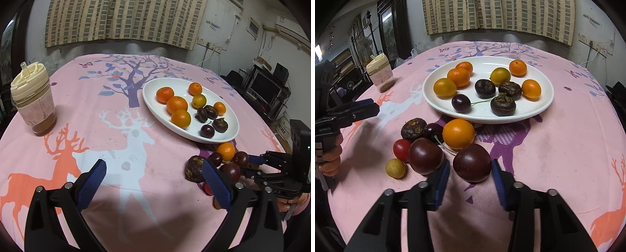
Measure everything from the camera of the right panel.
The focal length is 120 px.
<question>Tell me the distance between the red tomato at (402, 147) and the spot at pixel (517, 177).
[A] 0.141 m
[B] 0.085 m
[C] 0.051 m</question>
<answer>[A] 0.141 m</answer>
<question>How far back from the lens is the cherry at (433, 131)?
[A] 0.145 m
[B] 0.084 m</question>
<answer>[A] 0.145 m</answer>
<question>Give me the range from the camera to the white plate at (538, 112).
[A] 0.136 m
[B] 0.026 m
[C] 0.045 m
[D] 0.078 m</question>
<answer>[A] 0.136 m</answer>
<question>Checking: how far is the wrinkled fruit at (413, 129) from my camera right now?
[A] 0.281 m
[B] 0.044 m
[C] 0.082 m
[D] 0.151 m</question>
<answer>[D] 0.151 m</answer>
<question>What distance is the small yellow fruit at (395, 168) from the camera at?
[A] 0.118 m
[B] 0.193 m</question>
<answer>[A] 0.118 m</answer>
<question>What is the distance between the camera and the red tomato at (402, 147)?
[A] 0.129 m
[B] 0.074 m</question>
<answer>[A] 0.129 m</answer>
